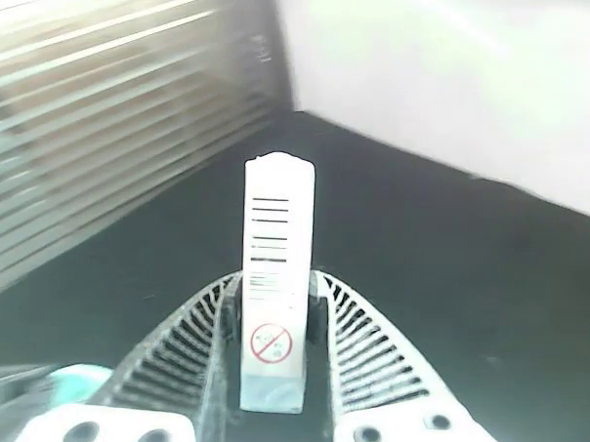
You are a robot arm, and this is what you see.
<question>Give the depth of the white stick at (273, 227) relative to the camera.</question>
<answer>12.3 centimeters.</answer>
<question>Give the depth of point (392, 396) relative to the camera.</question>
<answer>8.9 centimeters.</answer>
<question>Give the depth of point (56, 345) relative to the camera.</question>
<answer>48.8 centimeters.</answer>
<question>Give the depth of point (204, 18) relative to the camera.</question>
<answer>64.0 centimeters.</answer>
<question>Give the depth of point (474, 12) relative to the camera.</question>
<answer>47.8 centimeters.</answer>
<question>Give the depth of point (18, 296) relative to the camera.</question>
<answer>57.6 centimeters.</answer>
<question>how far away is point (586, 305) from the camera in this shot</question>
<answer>It's 40.3 centimeters away.</answer>
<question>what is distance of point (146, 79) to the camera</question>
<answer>About 62.1 centimeters.</answer>
